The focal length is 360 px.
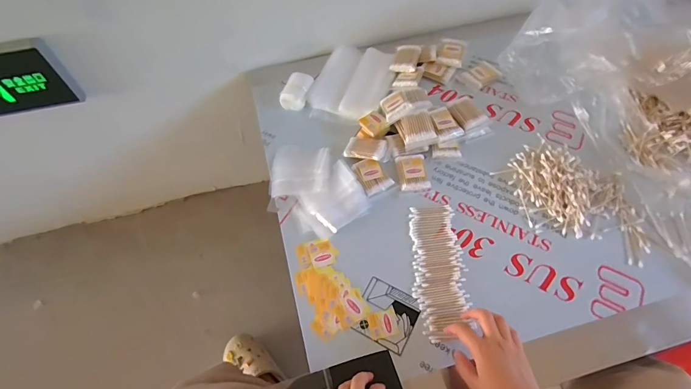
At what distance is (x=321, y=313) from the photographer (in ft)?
1.89

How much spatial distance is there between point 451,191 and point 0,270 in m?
1.27

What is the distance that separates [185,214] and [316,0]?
2.406ft

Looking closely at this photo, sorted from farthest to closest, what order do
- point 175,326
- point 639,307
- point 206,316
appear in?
1. point 175,326
2. point 206,316
3. point 639,307

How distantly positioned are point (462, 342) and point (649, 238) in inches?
15.46

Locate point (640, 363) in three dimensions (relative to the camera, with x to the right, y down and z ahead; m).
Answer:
(0.449, 0.258, 0.556)

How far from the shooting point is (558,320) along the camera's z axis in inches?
22.25

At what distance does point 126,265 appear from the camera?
3.647ft

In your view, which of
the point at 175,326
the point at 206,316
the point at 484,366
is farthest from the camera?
the point at 175,326

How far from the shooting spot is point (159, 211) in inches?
44.93

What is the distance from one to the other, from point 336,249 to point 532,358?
14.70 inches

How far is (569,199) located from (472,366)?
13.63 inches

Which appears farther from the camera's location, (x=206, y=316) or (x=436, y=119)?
(x=206, y=316)

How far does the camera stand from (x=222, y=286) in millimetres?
1046

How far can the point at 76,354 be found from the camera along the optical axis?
1.01 m

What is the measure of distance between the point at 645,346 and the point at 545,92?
1.473 feet

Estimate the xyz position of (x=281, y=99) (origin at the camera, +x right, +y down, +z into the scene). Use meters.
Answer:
(-0.137, -0.204, 0.780)

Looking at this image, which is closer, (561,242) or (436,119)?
(561,242)

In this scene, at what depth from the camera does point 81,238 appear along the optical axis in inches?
42.91

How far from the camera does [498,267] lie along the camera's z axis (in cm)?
60.4

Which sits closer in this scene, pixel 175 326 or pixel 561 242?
pixel 561 242

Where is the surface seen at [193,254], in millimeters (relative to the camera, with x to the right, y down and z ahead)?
(-460, 183, 1101)

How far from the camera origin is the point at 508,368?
0.45 metres
